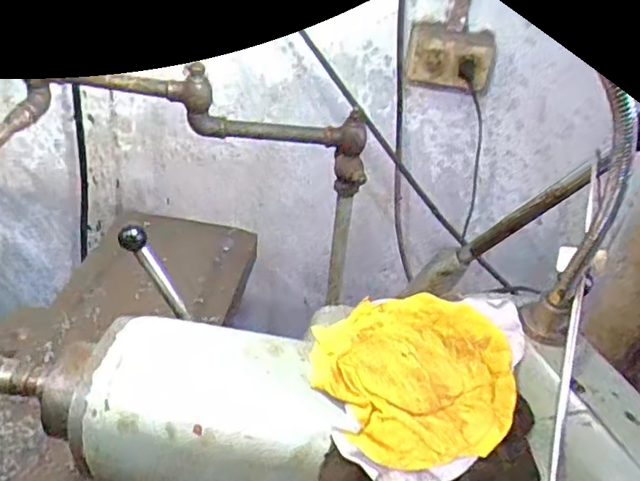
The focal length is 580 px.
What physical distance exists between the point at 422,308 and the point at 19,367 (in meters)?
0.332

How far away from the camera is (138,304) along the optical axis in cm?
71.8

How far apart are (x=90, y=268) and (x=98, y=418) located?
40.1cm

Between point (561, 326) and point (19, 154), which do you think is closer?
point (561, 326)

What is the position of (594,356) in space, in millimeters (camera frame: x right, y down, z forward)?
(194, 82, 410)

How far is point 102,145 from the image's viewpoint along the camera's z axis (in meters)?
1.073

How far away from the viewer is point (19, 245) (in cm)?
124.9

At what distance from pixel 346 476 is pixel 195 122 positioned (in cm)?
36.3

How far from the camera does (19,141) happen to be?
43.33 inches

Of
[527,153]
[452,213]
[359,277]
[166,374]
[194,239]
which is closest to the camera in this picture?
[166,374]

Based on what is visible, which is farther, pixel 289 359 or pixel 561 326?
pixel 289 359

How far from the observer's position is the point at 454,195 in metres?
1.006

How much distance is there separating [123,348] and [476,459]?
26.7cm

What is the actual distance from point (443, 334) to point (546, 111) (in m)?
0.569

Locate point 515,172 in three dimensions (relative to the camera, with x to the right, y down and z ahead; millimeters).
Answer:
(321, -111, 956)

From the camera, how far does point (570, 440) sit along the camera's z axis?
38.2 cm

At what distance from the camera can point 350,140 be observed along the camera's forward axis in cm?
58.5

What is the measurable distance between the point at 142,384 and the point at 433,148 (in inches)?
27.11

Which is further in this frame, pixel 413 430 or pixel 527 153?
pixel 527 153

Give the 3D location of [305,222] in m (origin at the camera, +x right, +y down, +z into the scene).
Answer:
(-0.028, -0.036, 1.145)

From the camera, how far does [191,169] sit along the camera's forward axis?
1083 mm

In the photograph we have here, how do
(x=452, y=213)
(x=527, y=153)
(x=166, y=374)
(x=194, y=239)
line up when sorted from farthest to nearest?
(x=452, y=213)
(x=527, y=153)
(x=194, y=239)
(x=166, y=374)

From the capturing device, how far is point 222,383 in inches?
16.92
